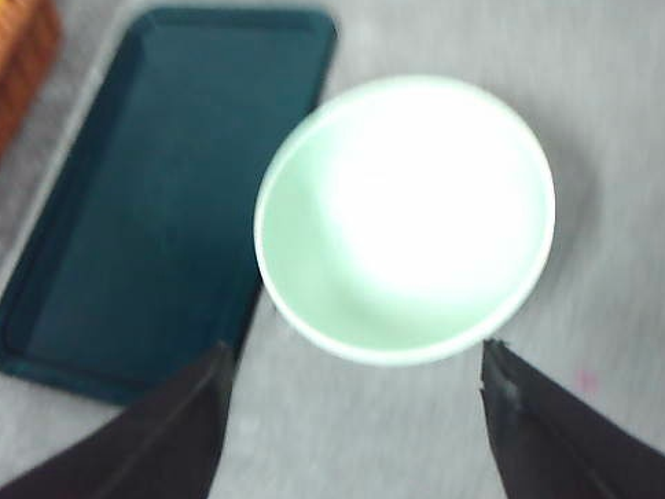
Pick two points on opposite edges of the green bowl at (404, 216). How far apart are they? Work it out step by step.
Actual span ~ 13.8 cm
Edges: (253, 221), (555, 221)
Span in pixels = 555 - 253 = 302 px
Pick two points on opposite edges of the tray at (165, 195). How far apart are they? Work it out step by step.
Actual span ~ 25.9 cm
Edges: (95, 398), (218, 6)
Span in pixels = sqrt((218 - 95)**2 + (398 - 6)**2) = 411 px
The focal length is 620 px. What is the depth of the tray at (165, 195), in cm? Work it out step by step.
Depth = focal length * actual span / span in pixels = 620 * 25.9 / 411 = 39.1 cm
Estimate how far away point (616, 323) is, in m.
0.286
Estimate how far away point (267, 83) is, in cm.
38.9
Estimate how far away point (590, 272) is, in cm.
29.7
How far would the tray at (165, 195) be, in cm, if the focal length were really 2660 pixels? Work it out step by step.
Depth = focal length * actual span / span in pixels = 2660 * 25.9 / 411 = 167.6 cm
